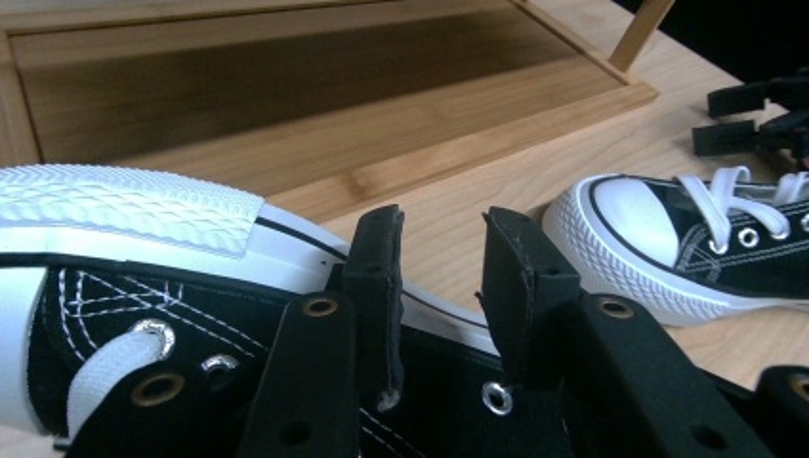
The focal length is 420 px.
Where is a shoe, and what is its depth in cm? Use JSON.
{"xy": [689, 245], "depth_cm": 19.8}
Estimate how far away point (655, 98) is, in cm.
37.4
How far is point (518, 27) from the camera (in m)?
0.41
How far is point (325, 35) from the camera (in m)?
0.33
